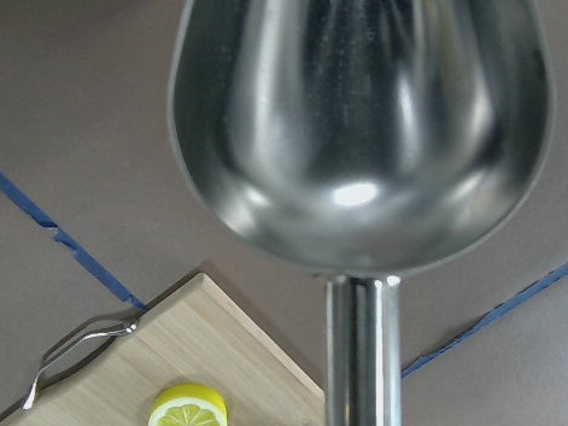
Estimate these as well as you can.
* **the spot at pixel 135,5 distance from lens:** 34 cm
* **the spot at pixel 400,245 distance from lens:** 12 cm
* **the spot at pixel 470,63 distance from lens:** 12 cm
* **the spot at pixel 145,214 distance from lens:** 39 cm
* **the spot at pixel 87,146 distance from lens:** 37 cm
